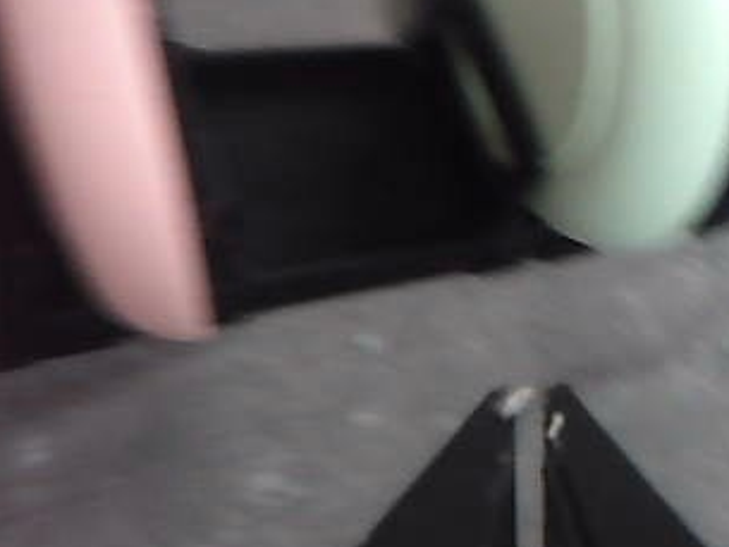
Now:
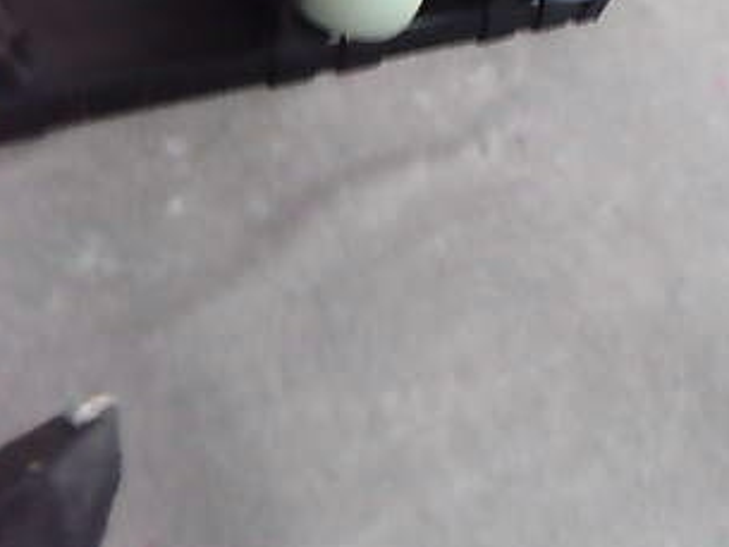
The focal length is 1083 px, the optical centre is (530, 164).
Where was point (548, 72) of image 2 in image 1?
out of view
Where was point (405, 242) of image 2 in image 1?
hidden
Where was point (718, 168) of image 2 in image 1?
out of view
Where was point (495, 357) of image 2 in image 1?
out of view
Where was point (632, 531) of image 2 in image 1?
out of view
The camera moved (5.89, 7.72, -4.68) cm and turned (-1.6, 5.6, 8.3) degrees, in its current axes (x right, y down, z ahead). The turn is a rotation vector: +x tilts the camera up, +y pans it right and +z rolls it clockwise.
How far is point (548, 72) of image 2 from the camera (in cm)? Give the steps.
Match in image 1: out of view, so can't triangulate
Depth ≈ 59.8 cm
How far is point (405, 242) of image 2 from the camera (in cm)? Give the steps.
Match in image 1: hidden, so can't triangulate
Depth ≈ 48.7 cm
